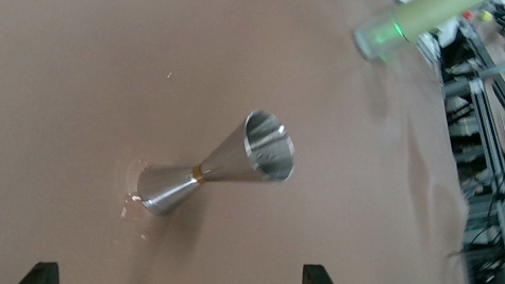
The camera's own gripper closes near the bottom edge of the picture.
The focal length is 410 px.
Point the gripper at the metal jigger @ (258, 150): going by the camera picture, up or down? Answer: The answer is up.
In gripper-forward terms, how far away is the metal jigger @ (258, 150) from the tips? (in centimeters) Answer: The metal jigger @ (258, 150) is 11.4 cm ahead.
The metal jigger @ (258, 150) — left of the gripper or not? Write 1 for yes and 0 for no. Answer: 0
